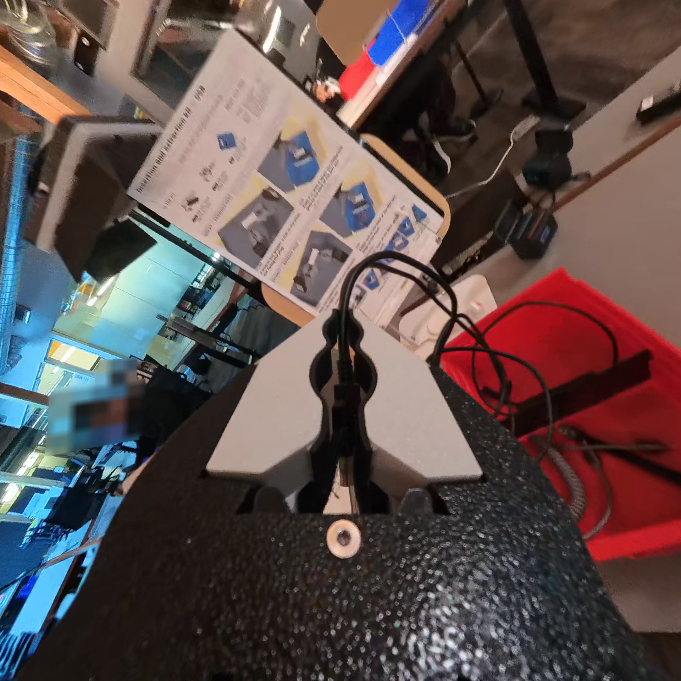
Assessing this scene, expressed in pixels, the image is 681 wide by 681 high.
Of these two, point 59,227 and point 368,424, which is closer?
point 368,424

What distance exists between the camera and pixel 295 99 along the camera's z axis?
44.3cm

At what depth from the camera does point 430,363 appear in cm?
23.2

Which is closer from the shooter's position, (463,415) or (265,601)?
(265,601)

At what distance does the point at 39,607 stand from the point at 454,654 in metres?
4.44

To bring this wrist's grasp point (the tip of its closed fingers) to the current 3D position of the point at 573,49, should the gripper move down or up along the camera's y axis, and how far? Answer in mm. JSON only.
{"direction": "up", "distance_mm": 1824}

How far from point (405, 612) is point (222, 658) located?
2.6cm

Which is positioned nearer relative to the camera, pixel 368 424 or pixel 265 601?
pixel 265 601

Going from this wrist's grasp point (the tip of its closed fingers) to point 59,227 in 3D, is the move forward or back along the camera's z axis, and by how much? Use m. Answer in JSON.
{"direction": "forward", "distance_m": 0.269}

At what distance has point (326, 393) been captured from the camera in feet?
2.50

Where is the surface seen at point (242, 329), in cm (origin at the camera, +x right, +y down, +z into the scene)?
(-155.9, -17.2, 454.1)

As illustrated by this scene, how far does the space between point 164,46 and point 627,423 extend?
4521mm

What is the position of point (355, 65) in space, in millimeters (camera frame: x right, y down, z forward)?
(84, -1572, 1635)

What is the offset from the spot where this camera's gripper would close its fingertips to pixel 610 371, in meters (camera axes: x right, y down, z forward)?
(0.301, 0.050, 0.167)

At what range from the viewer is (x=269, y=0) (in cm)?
270.5

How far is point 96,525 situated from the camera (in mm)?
2523

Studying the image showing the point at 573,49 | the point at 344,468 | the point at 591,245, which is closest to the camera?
the point at 344,468

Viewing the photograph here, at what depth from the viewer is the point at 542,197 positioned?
0.59m

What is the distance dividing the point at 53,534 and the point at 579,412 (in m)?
5.59

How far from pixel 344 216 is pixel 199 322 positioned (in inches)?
104.50

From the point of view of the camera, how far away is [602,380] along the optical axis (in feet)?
1.08

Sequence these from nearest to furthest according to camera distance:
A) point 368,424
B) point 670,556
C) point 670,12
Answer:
point 368,424, point 670,556, point 670,12

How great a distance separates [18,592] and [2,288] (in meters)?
3.59

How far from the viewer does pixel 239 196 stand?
0.45 metres

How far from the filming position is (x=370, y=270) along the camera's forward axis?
518 millimetres

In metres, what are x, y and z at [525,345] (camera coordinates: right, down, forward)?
(0.309, 0.009, 0.478)

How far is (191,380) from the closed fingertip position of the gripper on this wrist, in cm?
549.1
